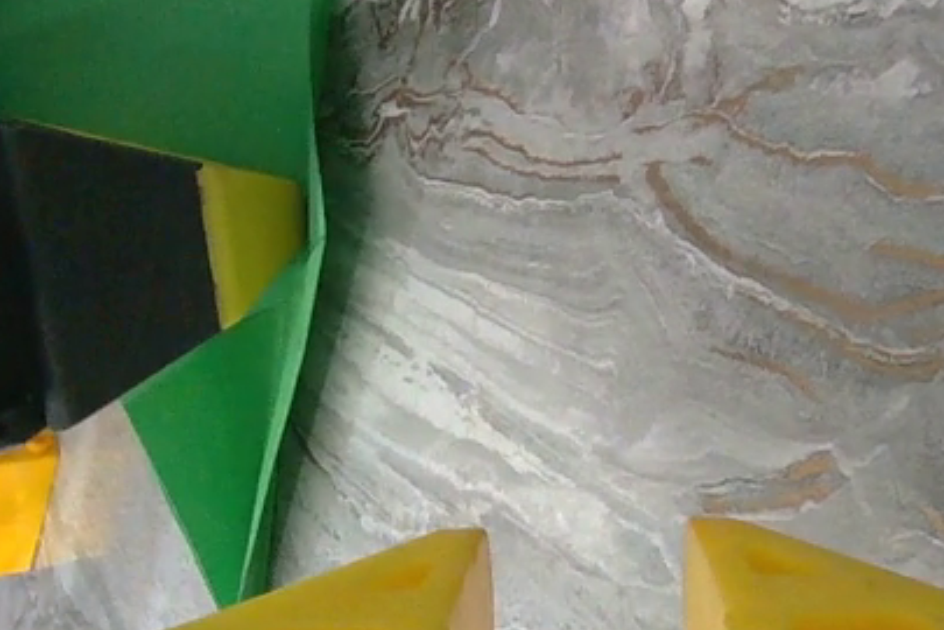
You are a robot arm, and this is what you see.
Operator: up or down, gripper frame, gripper line to the green paper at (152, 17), how far
Tell me briefly.
Robot: Approximately 1.0 inches up.
Operator: Which side of the fingers is the green paper on, and how far over? Tell me briefly.
Robot: 3.8 inches left or so.
Operator: After going 4 inches forward, am I still short of the green paper?
Robot: Yes.
